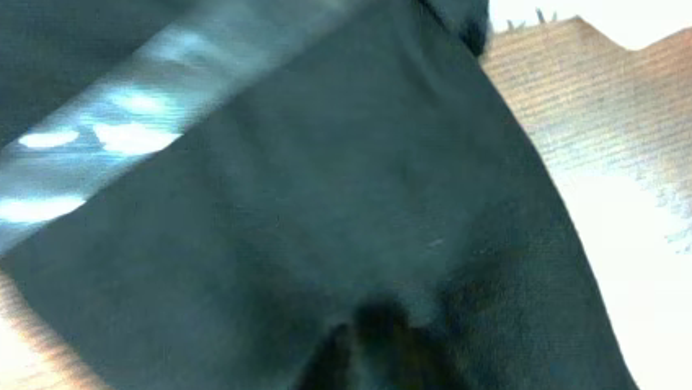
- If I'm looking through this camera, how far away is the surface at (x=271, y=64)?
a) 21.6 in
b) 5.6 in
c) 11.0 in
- b
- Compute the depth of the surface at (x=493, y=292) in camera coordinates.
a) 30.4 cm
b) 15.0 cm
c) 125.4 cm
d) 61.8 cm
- b
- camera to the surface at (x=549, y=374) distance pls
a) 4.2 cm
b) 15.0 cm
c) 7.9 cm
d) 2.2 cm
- b
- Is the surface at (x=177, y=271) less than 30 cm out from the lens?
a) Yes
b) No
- a
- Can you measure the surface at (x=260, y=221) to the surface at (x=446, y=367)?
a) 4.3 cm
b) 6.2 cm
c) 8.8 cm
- c
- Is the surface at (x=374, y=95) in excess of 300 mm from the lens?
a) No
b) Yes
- a
